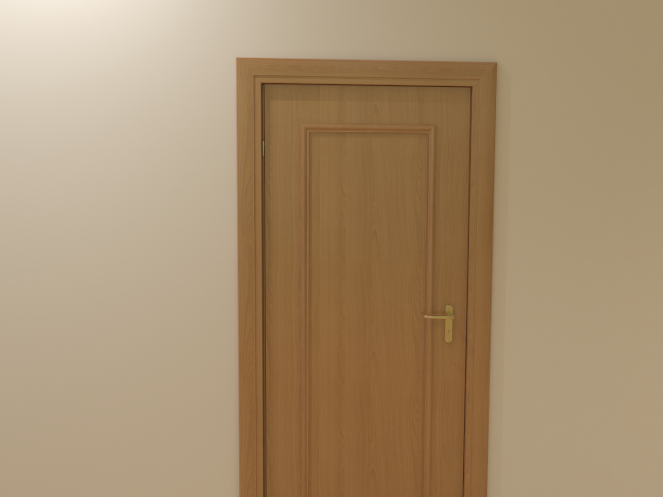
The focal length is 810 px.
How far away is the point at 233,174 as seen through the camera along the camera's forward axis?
3.22 metres

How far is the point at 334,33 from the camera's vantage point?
3.17 m

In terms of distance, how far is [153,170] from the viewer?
10.5 ft

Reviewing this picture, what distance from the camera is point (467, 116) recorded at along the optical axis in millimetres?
3250

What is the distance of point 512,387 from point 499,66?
132 cm

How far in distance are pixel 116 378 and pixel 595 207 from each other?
6.77ft

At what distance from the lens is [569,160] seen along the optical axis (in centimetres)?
328

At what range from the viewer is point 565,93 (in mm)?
3249

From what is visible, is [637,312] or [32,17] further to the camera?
[637,312]

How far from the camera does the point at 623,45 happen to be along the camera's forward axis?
3.24m

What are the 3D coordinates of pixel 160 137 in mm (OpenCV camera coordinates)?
(-661, -433, 3184)

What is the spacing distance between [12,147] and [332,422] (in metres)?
1.66

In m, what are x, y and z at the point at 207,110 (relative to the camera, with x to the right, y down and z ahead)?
(-0.48, -0.54, 3.18)

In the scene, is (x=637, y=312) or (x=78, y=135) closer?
(x=78, y=135)

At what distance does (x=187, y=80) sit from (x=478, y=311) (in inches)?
58.3

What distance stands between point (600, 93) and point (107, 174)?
1991 millimetres

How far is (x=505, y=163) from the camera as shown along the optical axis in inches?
129

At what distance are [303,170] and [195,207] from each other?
17.7 inches

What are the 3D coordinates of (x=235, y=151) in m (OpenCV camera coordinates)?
(-0.38, -0.38, 3.21)

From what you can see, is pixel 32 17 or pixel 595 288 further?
pixel 595 288

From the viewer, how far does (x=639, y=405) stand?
11.2 ft
